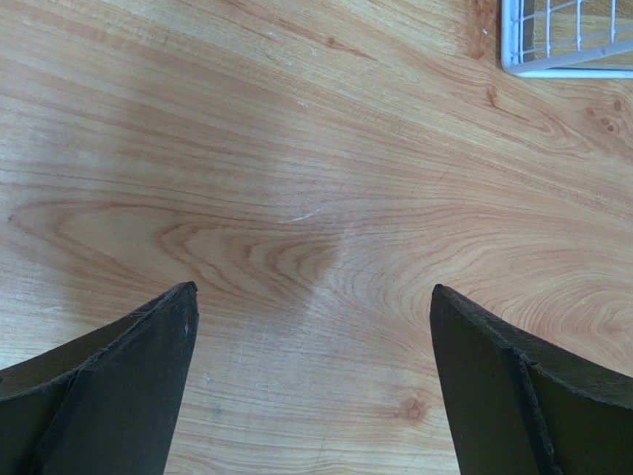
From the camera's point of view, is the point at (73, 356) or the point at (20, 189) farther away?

The point at (20, 189).

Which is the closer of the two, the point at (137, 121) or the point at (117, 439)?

The point at (117, 439).

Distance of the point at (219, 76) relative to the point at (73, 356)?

10.7 cm.

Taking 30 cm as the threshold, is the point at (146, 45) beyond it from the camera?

No.

